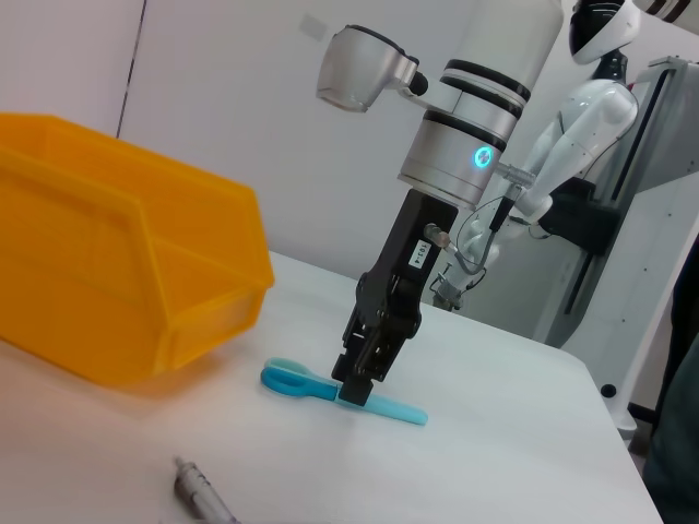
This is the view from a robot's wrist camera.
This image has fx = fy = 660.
> need distance the yellow trash bin at (99,296) to the blue scissors at (296,380)
A. 33 millimeters B. 70 millimeters C. 16 millimeters D. 147 millimeters
D
> At what distance from the camera does the blue scissors at (296,380) appear?
A. 322 millimeters B. 227 millimeters C. 649 millimeters D. 457 millimeters
D
> Can you tell if the point at (506,476) is closer to the camera than the yellow trash bin at (99,296)?
A. Yes B. No
B
> By what amount is the point at (536,272) deeper than the point at (236,450)?
A. 1816 millimeters B. 3029 millimeters
A
